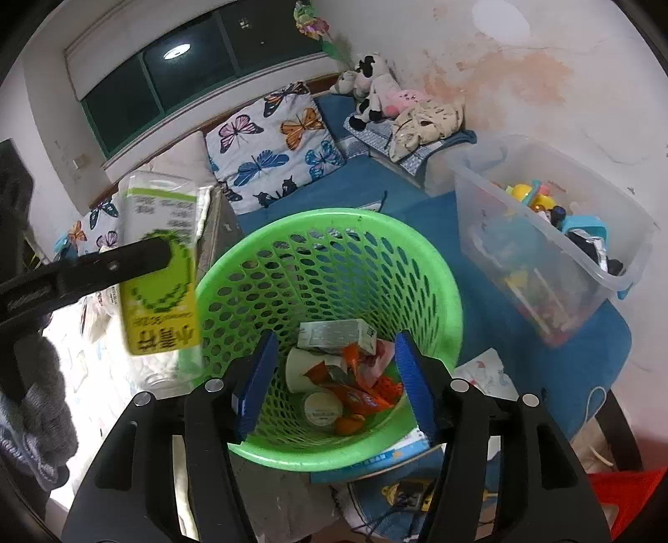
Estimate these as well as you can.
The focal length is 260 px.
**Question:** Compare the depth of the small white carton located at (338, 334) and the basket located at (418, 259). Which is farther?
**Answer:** The small white carton.

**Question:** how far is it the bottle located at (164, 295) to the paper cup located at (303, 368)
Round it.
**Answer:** About 0.27 m.

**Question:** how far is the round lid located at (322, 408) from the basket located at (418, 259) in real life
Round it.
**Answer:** About 0.25 m.

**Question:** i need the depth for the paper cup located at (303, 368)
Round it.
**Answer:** About 0.36 m.

